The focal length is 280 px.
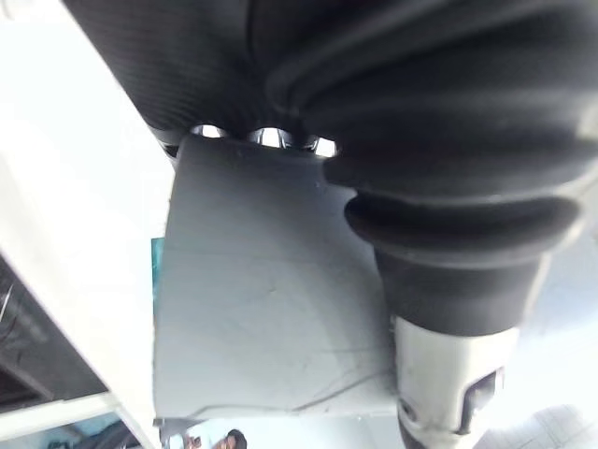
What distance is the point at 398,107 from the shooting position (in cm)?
4.5

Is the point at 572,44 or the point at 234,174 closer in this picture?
the point at 572,44

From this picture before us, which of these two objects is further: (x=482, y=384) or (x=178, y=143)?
(x=178, y=143)

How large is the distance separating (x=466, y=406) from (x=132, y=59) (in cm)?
10.9

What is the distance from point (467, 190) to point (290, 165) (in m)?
0.052

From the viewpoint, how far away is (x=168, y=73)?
2.49 inches

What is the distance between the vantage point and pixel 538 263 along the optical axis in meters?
0.055

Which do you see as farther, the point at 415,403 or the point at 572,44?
the point at 415,403

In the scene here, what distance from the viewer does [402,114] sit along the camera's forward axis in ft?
0.150

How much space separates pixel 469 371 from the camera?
0.064 metres

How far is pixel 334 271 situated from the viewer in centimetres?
7.7

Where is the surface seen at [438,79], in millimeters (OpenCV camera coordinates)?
(19, -22, 41)

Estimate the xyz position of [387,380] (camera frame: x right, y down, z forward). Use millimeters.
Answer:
(22, 41, 78)

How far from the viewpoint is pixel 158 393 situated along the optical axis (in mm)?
70

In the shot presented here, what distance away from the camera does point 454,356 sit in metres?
0.063

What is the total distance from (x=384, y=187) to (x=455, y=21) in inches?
0.99

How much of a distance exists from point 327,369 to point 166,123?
0.082 m

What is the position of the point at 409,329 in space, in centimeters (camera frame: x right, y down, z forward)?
(2.4, 2.3, 6.7)

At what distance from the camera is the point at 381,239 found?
0.193ft

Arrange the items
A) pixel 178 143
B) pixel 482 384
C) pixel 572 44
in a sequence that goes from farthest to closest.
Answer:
pixel 178 143
pixel 482 384
pixel 572 44

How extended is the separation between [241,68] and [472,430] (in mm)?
100

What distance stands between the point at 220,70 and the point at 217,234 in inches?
1.48

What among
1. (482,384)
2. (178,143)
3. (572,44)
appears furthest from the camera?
(178,143)
